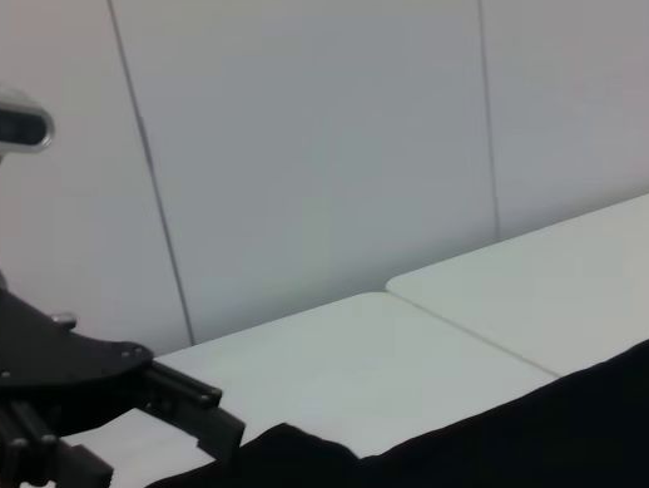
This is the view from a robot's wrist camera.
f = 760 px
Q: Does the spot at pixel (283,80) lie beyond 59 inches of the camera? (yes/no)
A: no
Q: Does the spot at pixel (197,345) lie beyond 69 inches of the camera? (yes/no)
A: no
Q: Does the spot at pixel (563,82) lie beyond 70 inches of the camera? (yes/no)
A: no
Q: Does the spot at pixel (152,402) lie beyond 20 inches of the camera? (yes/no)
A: no
